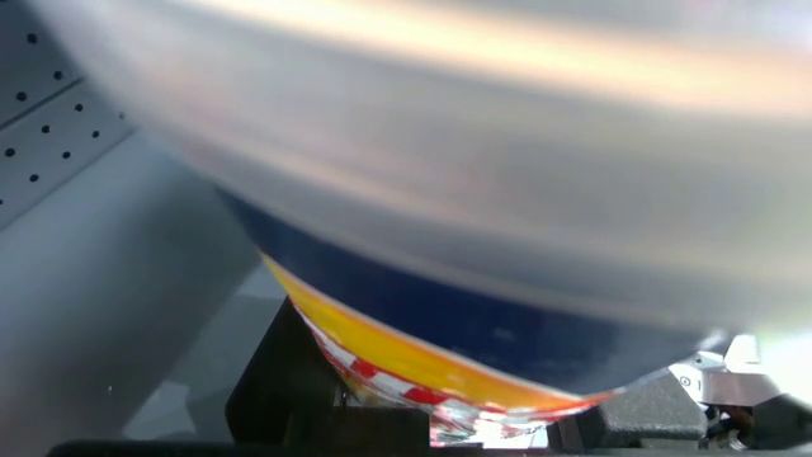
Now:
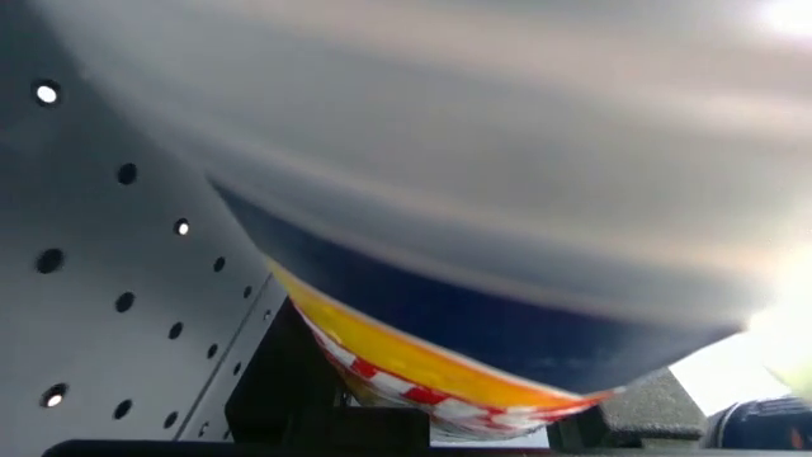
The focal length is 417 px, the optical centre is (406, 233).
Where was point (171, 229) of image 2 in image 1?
out of view
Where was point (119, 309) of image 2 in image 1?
out of view
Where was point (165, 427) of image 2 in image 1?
[55, 78]
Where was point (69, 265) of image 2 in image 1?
out of view
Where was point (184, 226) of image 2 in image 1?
out of view
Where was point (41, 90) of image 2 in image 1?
out of view
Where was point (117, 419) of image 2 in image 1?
[28, 40]
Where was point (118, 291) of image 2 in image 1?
out of view
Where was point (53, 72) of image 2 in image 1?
out of view
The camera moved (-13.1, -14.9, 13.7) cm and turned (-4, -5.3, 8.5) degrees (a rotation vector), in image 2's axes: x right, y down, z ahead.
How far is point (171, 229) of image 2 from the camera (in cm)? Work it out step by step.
Match in image 1: out of view, so can't triangulate
Depth by eye ≈ 11.4 cm
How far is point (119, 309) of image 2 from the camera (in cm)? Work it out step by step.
Match in image 1: out of view, so can't triangulate
Depth by eye ≈ 10.5 cm
